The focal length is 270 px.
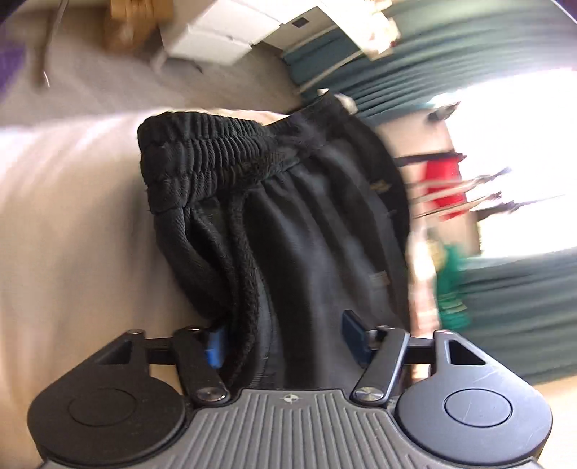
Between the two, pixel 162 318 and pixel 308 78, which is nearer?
pixel 162 318

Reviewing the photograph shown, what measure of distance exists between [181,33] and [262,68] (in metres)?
0.89

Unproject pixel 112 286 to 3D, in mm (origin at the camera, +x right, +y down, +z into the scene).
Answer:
(-124, 24, 157)

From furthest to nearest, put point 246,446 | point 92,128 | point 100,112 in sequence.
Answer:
point 100,112 > point 92,128 > point 246,446

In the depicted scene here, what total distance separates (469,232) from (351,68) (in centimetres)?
140.8

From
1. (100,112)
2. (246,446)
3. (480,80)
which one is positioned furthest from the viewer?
(480,80)

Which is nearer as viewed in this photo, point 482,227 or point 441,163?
point 441,163

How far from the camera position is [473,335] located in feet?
5.68

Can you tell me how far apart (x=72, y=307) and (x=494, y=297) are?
2156mm

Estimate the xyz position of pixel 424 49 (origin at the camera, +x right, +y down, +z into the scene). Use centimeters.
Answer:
(85.6, -131.1, 124.2)

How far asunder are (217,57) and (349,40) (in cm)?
100.9

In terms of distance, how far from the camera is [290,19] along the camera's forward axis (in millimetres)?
822

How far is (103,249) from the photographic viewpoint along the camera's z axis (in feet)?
0.51

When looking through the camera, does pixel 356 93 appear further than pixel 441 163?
Yes

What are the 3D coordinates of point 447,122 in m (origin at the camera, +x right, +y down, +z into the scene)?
(1.039, -0.870, 1.469)

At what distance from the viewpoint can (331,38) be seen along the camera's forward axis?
4.777 ft

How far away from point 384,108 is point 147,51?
56.68 inches

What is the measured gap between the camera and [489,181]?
103.2 cm

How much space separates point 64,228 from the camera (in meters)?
0.13

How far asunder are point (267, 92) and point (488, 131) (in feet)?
5.16

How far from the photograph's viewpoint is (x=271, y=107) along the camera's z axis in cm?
147.1

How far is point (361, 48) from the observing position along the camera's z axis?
4.046ft

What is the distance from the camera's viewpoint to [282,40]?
4.923 feet
